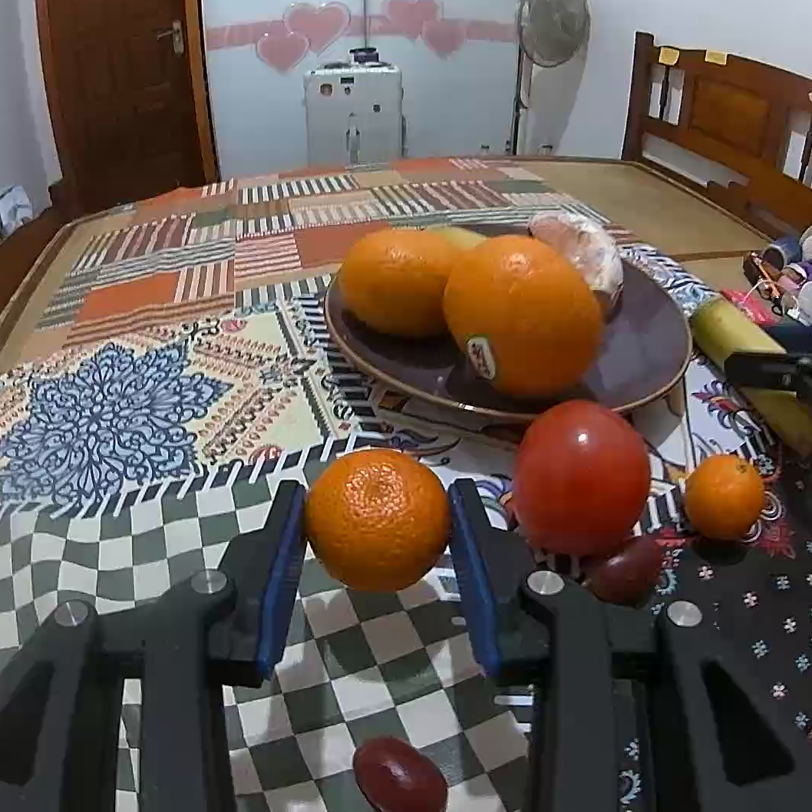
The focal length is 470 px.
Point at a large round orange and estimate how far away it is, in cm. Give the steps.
Pixel: (376, 510)
Edge pixels: (326, 468), (428, 569)
Apparent span = sqrt((428 - 326)^2 + (569 - 468)^2) = 144 px
Actual span ≈ 3.4 cm
Depth = focal length * actual span / apparent span = 470 * 3.4 / 144 = 11.1 cm
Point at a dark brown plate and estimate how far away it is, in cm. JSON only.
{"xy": [645, 351], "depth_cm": 21.3}
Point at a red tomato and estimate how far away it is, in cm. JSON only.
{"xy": [580, 490], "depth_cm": 12.3}
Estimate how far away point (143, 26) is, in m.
1.734
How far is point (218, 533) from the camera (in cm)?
16.0
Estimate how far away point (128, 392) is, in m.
0.228
